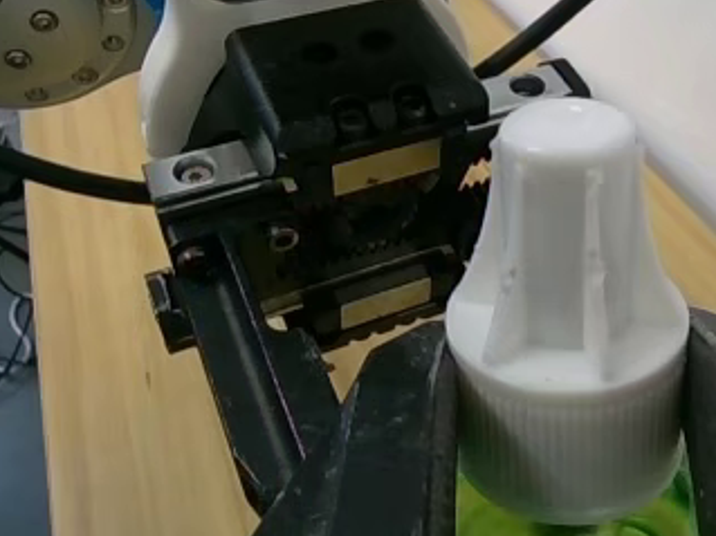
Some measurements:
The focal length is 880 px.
Depth estimate for pixel (450, 115), please. A rough figure will do.

0.14m

Depth estimate for pixel (551, 330), please. A rough figure will do.

0.09m

Depth estimate for pixel (629, 169), please. A rough figure will do.

0.08m

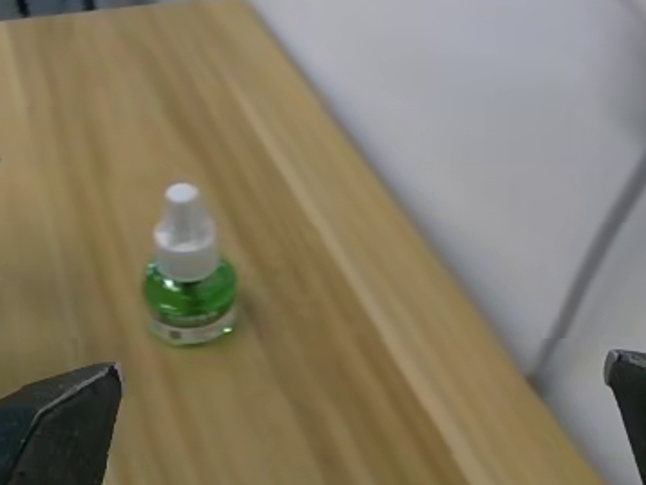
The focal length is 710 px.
Depth estimate for pixel (9, 332), please. A rough figure will do.

0.33m

Depth estimate for pixel (174, 312), please. A rough figure will do.

0.32m

Depth estimate for pixel (33, 62), please. A rough figure will do.

0.52m

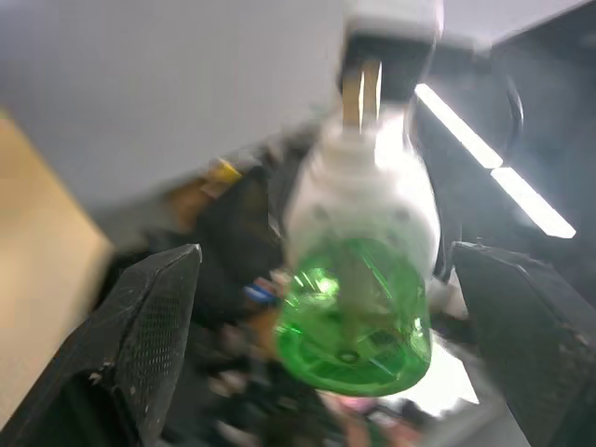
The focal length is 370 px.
Depth estimate for pixel (527, 354), please. A rough figure will do.

0.07m

Depth estimate for pixel (370, 340), please. A rough figure will do.

0.10m

Depth estimate for pixel (362, 337), please. A rough figure will do.

0.10m

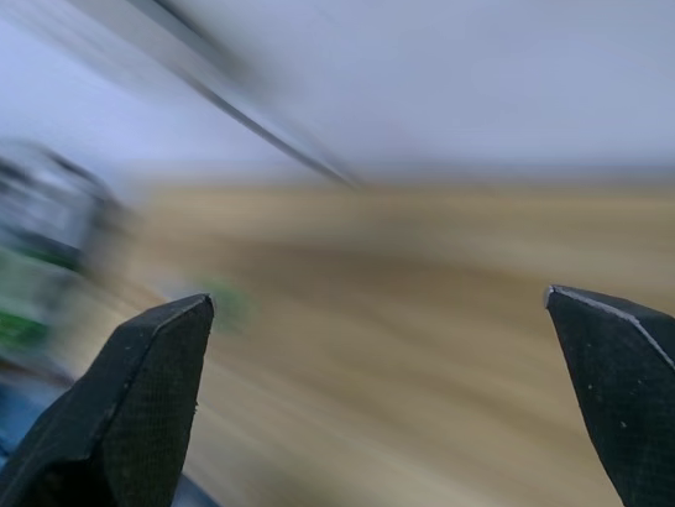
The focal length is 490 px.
Depth estimate for pixel (458, 454), please. A rough figure will do.

0.30m

Depth estimate for pixel (595, 297), please. A rough figure will do.

0.09m

Depth estimate for pixel (331, 51), please. A rough figure will do.

0.25m

